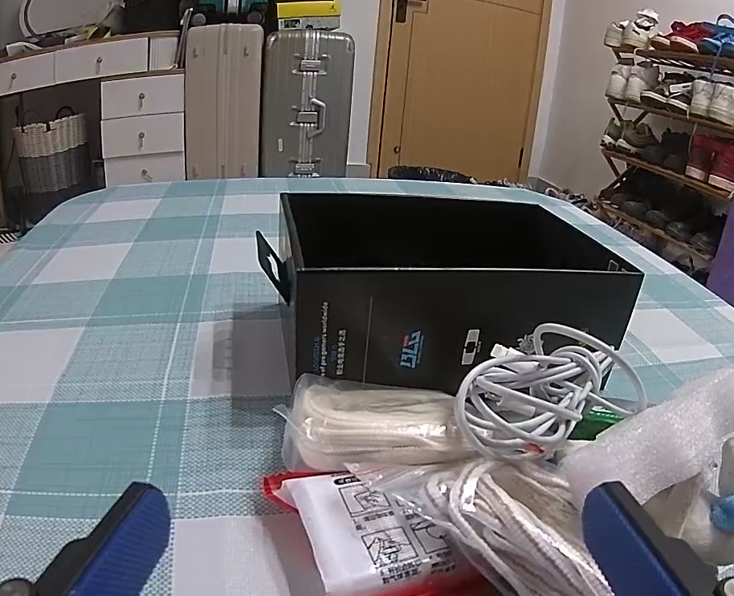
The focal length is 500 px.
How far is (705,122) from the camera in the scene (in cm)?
120.2

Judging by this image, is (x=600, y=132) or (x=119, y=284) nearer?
(x=119, y=284)

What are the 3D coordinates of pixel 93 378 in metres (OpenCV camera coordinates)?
(-0.144, 0.039, 0.229)

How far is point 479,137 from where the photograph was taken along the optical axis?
2533 mm

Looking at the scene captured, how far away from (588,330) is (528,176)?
2685 millimetres

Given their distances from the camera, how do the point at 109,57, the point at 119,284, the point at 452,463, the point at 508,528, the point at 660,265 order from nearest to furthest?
the point at 508,528 < the point at 452,463 < the point at 119,284 < the point at 660,265 < the point at 109,57

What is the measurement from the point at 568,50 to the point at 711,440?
270.1 cm

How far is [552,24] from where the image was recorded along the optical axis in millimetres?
2261

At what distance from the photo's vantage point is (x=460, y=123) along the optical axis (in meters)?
2.474

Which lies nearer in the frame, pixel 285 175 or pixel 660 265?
pixel 660 265

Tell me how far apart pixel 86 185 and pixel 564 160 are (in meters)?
2.320

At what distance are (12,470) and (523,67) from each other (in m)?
2.775

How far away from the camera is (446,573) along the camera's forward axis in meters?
0.132

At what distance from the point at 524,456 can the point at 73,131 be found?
2.100 metres

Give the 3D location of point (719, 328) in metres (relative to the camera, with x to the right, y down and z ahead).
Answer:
(0.309, 0.020, 0.354)

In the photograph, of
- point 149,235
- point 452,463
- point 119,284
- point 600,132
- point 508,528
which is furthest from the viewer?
point 600,132

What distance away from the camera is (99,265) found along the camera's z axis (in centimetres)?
35.7

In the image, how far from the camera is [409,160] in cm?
251.8

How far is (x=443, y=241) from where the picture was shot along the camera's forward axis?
0.320 meters

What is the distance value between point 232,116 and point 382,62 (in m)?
0.878

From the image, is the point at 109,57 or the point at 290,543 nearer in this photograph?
the point at 290,543

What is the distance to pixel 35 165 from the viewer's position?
5.325 feet

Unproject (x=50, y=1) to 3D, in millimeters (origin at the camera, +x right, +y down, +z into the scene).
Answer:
(-1443, -1404, 1614)
